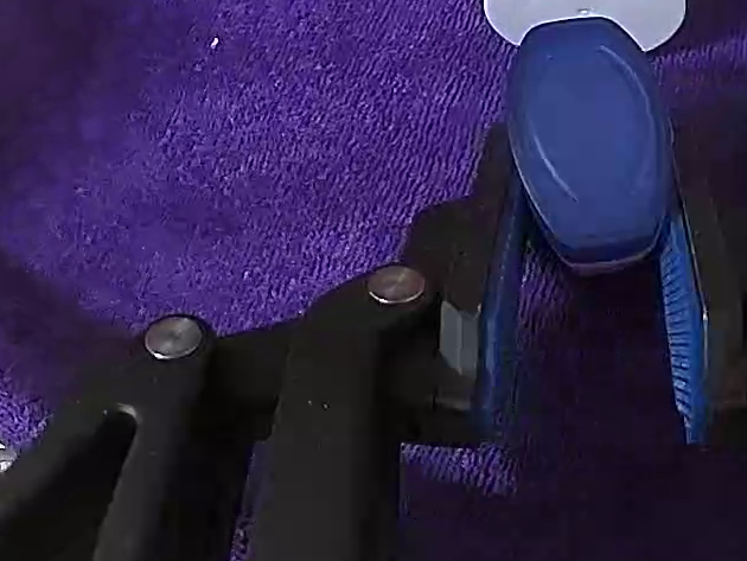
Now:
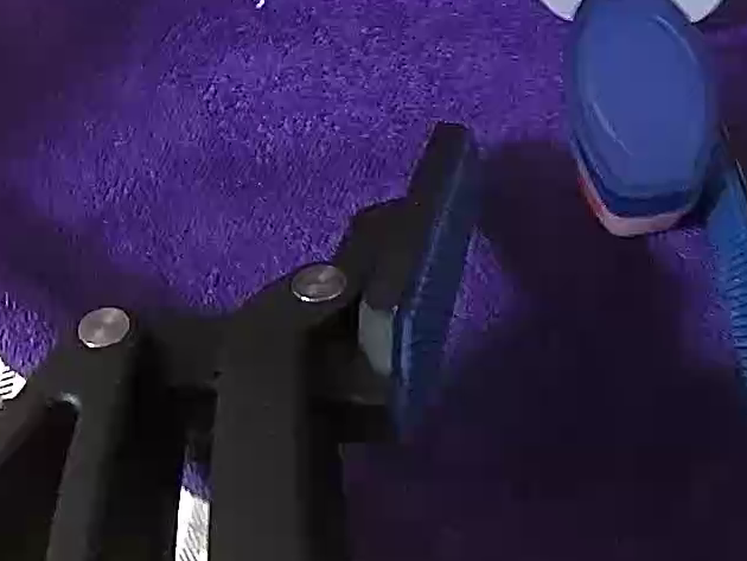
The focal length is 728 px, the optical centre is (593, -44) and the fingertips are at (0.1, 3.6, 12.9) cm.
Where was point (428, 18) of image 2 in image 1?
[383, 52]
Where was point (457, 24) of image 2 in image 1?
[412, 57]
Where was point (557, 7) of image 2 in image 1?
[509, 36]
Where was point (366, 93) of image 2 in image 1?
[322, 132]
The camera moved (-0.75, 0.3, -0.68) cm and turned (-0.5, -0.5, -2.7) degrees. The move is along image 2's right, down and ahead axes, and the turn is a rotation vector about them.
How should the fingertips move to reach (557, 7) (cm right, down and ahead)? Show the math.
In image 1: (509, 36)
Lens distortion: small
Without the rotation = (509, 36) rotated by (0.5, 0.5, 2.7) degrees = (512, 26)
Disparity in x = 512 - 557 = -45 px
Pixels from centre = 512 - 593 = -81 px
Depth = (focal length × move right - pixels from centre × move ahead) / disparity = (728 × (-0.75) - (-81) × (-0.68)) / (-45) = (-546 - 55.08) / (-45) = -601.08 / (-45) = 13.4 cm
Right of the camera = (x - centre x) × depth / focal length = (557 - 593) × 13.4 / 728 = -0.7 cm
Down from the camera = (y - centre y) × depth / focal length = (7 - (-44)) × 13.4 / 728 = 0.9 cm
From the fingertips = (right, down, depth) - fingertips = (-0.7, 0.9, 13.4) - (0.1, 3.6, 12.9) = (-0.8, -2.7, 0.5) cm
Would closing now pinch that exact spot? no
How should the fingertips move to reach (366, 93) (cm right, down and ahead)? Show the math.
In image 1: (322, 132)
Lens distortion: too large to triangulate
Depth by eye ≈ 13.9 cm
Right of the camera ≈ -4.5 cm
Down from the camera ≈ 2.7 cm
From the fingertips = (right, down, depth) - fingertips = (-4.5, 2.7, 13.9) - (0.1, 3.6, 12.9) = (-4.6, -0.9, 1.0) cm
Would closing now pinch that exact spot? maybe
